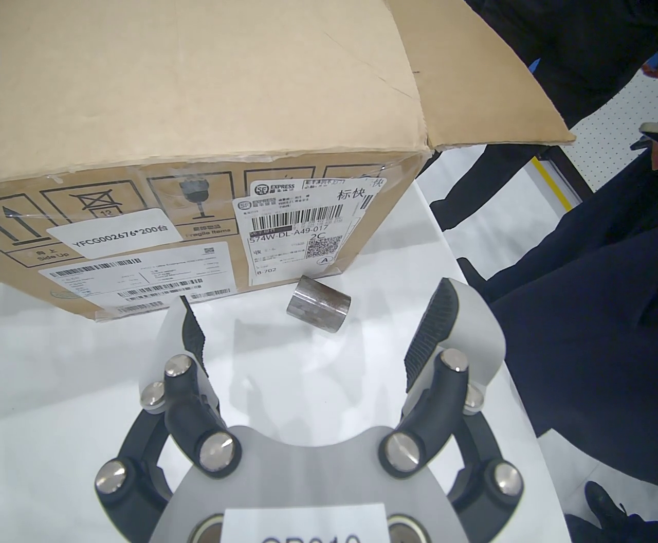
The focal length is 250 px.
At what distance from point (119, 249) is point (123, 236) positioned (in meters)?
0.013

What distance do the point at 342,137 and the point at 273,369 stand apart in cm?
18.6

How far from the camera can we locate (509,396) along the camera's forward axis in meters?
0.242

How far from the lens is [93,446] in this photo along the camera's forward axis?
169mm

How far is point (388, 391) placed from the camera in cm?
22.3

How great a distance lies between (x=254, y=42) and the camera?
0.103 m

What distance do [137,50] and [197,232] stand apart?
80 millimetres

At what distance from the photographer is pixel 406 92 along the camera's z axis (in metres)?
0.121

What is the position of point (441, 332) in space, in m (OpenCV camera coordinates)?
(0.041, 0.022, 0.086)

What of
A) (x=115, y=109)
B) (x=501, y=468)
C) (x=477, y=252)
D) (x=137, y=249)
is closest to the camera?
(x=501, y=468)

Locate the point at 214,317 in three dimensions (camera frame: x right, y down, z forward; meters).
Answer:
(-0.098, 0.042, 0.219)

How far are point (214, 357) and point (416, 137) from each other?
0.214 m

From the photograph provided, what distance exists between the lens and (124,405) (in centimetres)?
18.3

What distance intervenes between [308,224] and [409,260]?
0.550 feet

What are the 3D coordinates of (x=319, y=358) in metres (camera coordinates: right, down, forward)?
(-0.005, 0.080, 0.223)

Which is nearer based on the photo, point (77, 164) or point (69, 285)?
point (77, 164)

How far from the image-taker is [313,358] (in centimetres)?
22.2

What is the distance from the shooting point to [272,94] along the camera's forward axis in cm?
10.0

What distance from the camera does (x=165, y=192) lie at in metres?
0.098

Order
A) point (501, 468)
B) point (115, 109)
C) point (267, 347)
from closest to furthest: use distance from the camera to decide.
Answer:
point (501, 468) < point (115, 109) < point (267, 347)

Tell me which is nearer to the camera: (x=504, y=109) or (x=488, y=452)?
(x=488, y=452)

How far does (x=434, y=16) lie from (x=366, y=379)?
0.304 m

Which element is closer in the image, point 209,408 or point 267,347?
point 209,408
